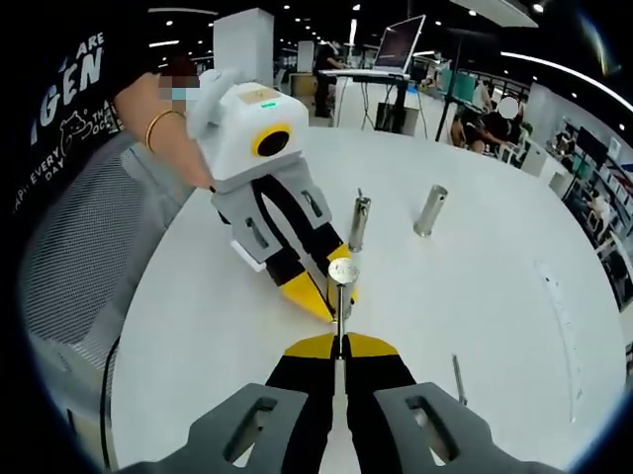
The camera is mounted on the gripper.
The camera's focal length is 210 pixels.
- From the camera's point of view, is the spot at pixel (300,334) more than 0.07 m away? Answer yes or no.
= Yes
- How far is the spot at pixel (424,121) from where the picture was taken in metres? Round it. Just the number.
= 1.66
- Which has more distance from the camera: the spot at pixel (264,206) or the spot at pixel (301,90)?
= spot at pixel (301,90)
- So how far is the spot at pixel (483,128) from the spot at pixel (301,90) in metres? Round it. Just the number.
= 3.73
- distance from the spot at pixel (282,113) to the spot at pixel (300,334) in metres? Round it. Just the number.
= 0.16
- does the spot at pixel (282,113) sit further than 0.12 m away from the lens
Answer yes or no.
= No
